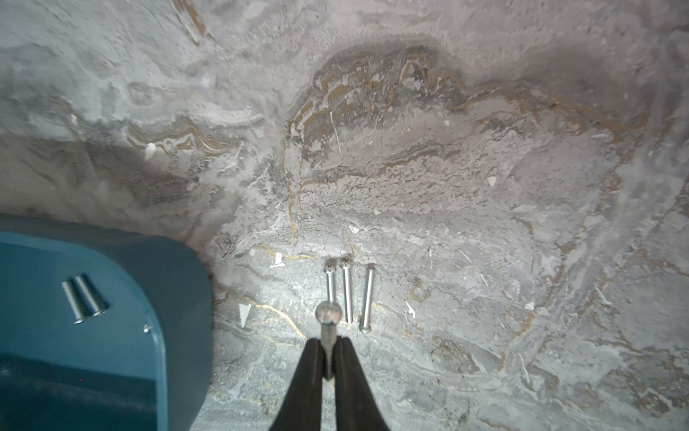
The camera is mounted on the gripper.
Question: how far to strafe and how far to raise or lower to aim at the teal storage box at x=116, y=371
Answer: left 18.0cm and down 11.1cm

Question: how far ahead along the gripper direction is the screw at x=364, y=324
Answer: 5.8cm

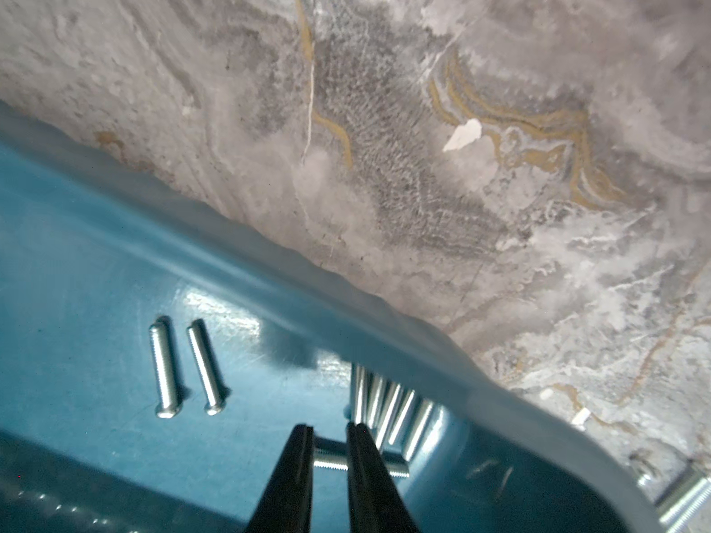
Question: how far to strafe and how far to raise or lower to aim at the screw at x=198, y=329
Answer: left 5.2cm and up 1.8cm

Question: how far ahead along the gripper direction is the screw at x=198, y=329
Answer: 2.8cm

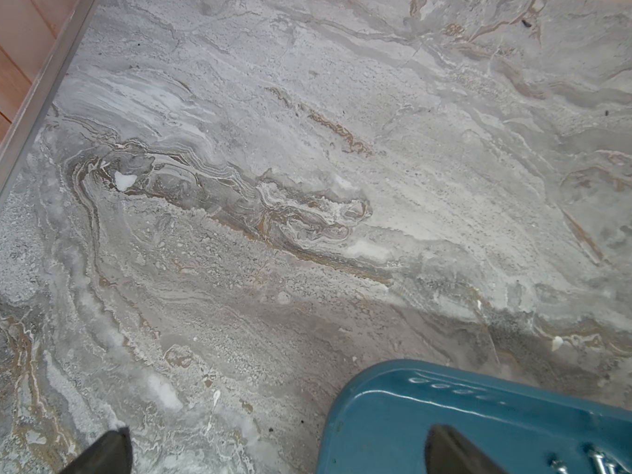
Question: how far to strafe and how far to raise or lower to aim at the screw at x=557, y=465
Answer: right 19.4cm and down 12.8cm

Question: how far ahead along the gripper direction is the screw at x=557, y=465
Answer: 7.1cm

